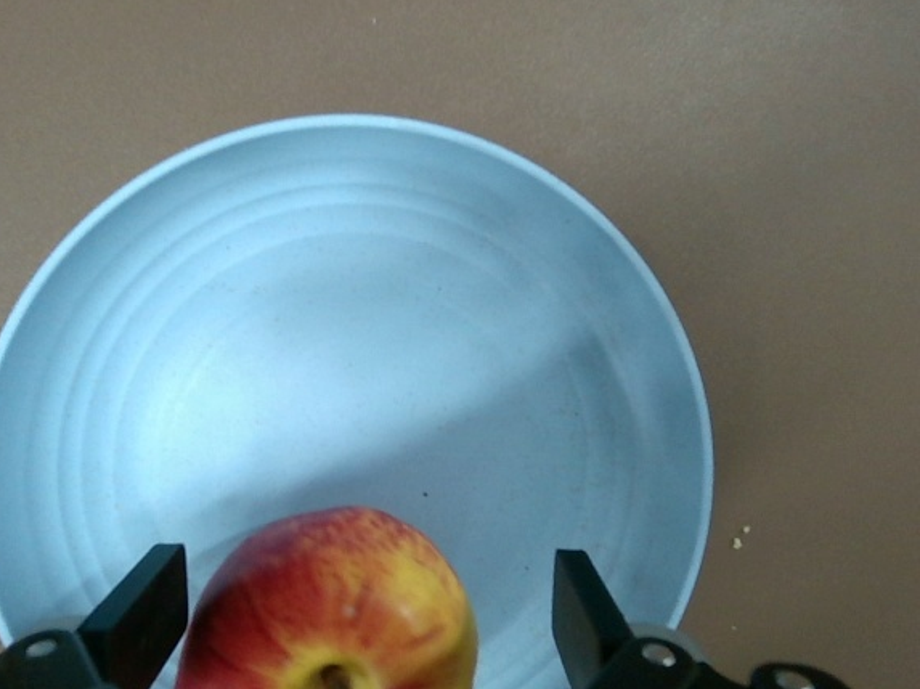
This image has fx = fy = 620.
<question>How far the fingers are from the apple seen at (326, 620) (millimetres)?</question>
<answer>32</answer>
